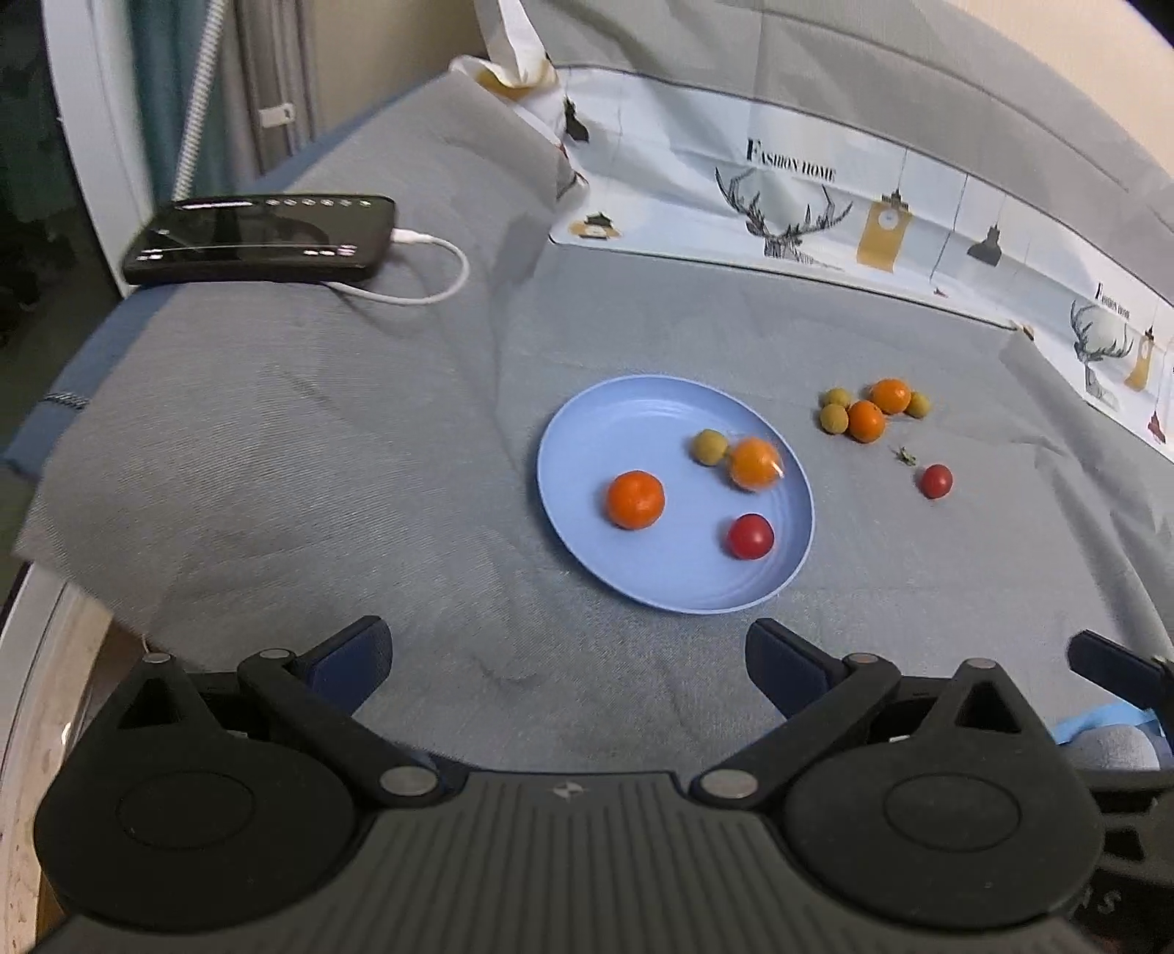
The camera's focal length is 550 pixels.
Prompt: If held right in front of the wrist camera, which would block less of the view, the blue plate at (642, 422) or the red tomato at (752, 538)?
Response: The red tomato

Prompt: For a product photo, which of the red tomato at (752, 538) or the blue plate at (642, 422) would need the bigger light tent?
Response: The blue plate

